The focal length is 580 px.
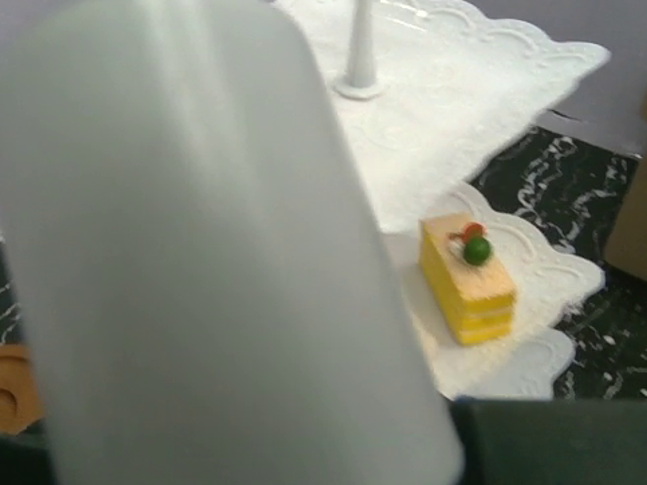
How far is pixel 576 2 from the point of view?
0.618 m

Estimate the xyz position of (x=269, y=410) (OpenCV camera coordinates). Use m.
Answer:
(-0.006, 0.018, 0.062)

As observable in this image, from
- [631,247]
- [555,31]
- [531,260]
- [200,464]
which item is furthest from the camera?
[555,31]

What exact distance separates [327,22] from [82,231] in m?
0.237

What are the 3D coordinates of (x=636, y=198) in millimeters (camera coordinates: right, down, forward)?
(243, -34, 455)

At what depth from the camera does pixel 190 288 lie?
0.211 feet

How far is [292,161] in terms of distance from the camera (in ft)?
0.245

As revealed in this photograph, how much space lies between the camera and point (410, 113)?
0.750 ft

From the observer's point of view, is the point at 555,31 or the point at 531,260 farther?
the point at 555,31

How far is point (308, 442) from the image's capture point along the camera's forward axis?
6.1cm

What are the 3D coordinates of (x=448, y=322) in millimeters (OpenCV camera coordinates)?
(62, 40, 294)

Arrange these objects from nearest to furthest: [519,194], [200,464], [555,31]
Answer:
[200,464] → [519,194] → [555,31]

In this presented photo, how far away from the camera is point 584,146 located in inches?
25.59

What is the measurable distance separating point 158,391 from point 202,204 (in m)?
0.022

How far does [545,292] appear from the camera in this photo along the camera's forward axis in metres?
0.309

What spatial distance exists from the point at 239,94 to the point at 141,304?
0.097ft

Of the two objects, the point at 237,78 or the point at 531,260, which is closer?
the point at 237,78

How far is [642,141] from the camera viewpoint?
2.107 feet

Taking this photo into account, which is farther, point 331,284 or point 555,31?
point 555,31

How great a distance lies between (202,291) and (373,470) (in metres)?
0.027

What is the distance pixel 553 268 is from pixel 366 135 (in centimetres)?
16.1

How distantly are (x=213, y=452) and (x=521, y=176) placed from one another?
599 millimetres

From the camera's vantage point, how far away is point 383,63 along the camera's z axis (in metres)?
0.254
